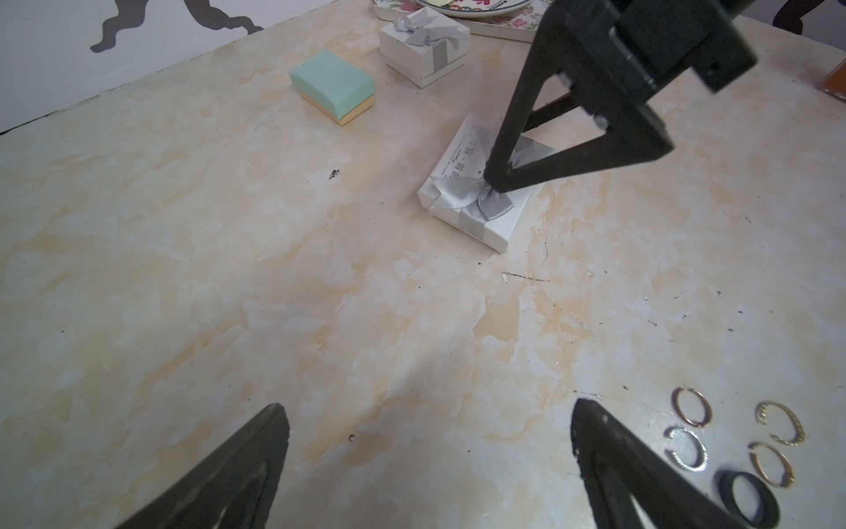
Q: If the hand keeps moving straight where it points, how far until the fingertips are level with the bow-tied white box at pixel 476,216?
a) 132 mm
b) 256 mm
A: a
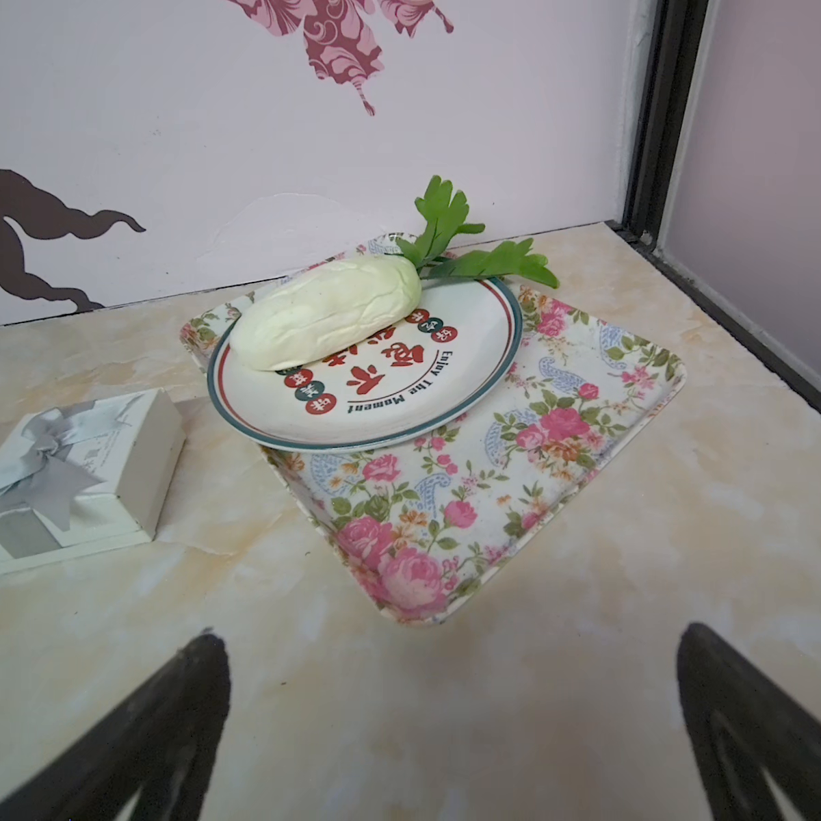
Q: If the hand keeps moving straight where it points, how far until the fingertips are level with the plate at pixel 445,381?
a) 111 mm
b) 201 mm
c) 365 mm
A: b
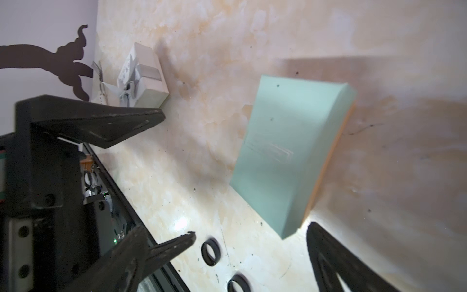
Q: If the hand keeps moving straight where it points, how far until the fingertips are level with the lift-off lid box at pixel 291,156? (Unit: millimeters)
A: 11 mm
